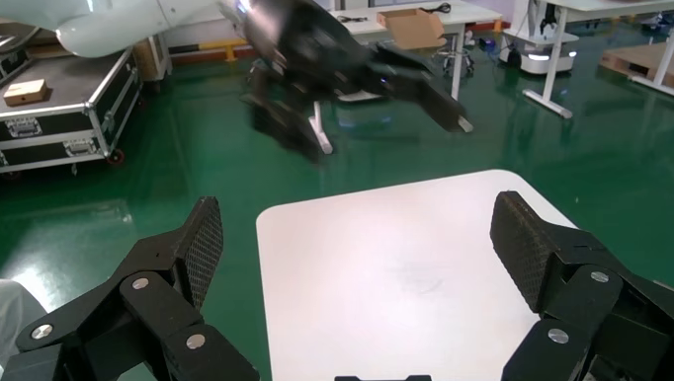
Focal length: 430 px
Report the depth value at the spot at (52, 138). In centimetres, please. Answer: 228.9
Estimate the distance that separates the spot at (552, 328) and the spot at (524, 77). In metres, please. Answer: 3.854
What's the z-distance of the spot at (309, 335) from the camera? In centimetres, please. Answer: 63.6
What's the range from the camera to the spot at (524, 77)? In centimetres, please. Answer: 351.2
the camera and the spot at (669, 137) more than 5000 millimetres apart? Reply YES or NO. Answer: NO.
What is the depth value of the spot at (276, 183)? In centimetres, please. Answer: 234.6
